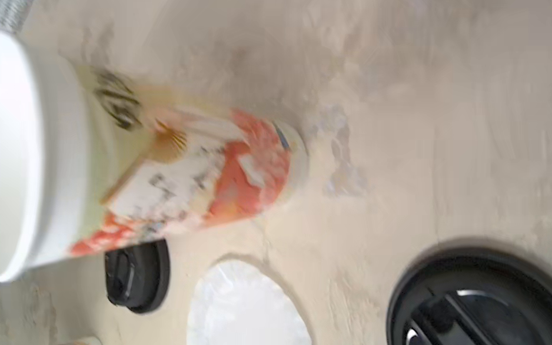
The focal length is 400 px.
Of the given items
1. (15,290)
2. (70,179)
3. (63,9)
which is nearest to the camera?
(70,179)

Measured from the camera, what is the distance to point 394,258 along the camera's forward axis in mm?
225

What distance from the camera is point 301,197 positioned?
0.264 meters

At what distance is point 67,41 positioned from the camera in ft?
1.589

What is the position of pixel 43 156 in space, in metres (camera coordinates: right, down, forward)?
(-0.073, -0.005, 0.122)

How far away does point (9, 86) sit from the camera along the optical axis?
142 mm

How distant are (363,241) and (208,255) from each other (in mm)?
139

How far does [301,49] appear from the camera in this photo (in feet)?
0.874

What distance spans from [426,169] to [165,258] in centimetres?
23.7

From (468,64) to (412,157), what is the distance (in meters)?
0.050

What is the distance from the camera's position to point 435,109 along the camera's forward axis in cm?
21.3

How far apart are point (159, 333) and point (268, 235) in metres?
0.164

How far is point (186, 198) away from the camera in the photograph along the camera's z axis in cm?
17.7

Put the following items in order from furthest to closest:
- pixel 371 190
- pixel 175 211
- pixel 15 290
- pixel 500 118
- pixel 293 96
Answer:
pixel 15 290 > pixel 293 96 > pixel 371 190 > pixel 500 118 > pixel 175 211

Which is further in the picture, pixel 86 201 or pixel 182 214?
pixel 182 214

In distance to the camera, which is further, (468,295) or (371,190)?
(371,190)

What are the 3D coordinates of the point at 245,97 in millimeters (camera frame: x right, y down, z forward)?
(-24, -52, 297)

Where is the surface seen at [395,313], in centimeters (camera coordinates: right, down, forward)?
(6.3, 7.0, 21.0)

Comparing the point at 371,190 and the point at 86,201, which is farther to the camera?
the point at 371,190

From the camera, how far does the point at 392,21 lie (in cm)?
22.8

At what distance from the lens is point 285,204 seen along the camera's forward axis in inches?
10.71

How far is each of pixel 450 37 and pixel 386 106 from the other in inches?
1.75

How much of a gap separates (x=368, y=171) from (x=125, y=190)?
0.464 feet
